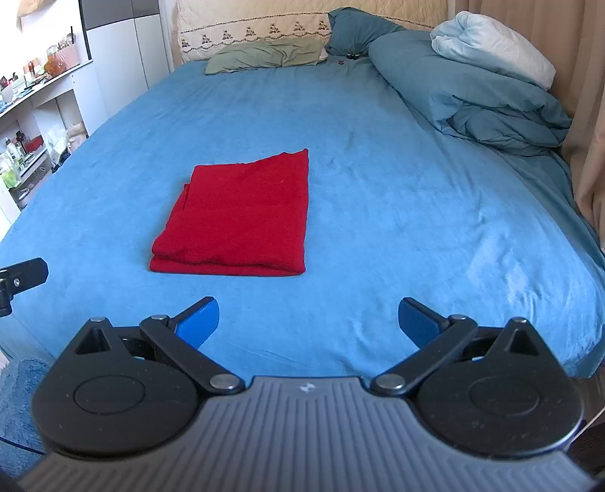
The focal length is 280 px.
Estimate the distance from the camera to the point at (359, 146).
About 60.1 centimetres
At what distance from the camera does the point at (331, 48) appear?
About 139.6 centimetres
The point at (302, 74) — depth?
About 114.4 centimetres
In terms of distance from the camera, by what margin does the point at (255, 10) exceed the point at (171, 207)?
About 87.7 centimetres
